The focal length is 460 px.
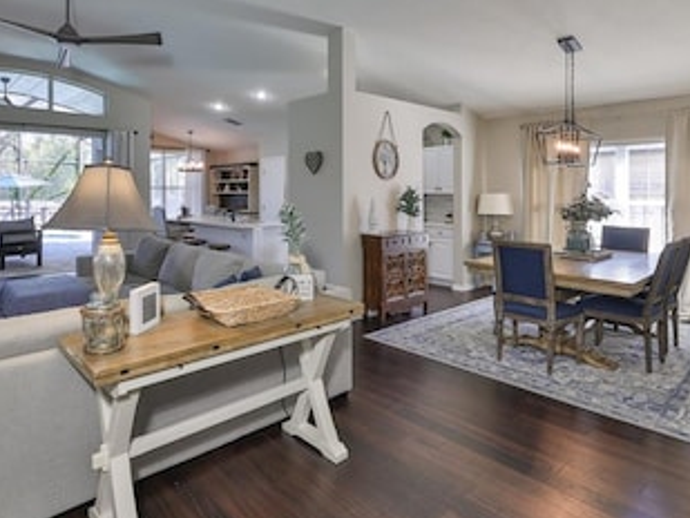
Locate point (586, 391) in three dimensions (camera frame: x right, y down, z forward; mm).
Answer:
(1432, 778, 3556)

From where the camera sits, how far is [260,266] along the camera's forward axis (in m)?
3.36

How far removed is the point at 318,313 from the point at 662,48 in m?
3.79

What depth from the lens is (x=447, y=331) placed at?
4.60m

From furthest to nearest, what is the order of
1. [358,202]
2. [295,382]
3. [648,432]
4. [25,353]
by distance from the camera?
[358,202], [648,432], [295,382], [25,353]

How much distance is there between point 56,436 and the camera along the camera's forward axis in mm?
1727

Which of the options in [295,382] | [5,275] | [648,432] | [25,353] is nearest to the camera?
[25,353]

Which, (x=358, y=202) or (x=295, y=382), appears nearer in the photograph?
(x=295, y=382)

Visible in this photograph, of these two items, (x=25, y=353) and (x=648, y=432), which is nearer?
(x=25, y=353)

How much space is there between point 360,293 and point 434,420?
6.51ft

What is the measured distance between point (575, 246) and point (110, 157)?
615cm

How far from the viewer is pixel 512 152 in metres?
6.60

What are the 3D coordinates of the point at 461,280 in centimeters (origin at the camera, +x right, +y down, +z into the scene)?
(132, 17, 648)

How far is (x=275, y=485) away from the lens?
2209 mm

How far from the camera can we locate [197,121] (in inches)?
330

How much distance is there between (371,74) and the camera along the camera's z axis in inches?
214

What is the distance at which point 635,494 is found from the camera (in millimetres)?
2513

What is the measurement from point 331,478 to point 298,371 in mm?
583

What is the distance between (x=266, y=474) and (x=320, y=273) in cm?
123

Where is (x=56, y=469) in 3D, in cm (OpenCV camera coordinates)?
(-114, 81, 175)

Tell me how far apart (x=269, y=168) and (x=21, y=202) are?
4.55 metres

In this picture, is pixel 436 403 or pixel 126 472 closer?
pixel 126 472

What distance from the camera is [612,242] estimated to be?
17.5 feet
